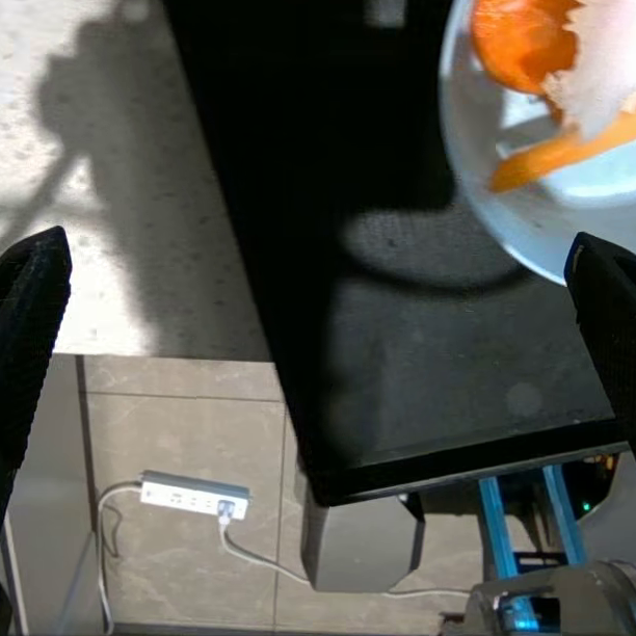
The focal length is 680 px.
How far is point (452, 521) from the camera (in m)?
1.374
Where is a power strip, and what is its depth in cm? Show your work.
Location: (195, 495)
Edge pixels: (142, 484), (248, 505)
Size in the image = sqrt((248 - 142)**2 + (505 - 484)**2) = 108 px
Physical size ~ 21.2 cm
Depth = focal length * physical size / size in the image = 680 * 21.2 / 108 = 133.5 cm
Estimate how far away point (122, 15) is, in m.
0.210
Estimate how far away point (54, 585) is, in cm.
105.3
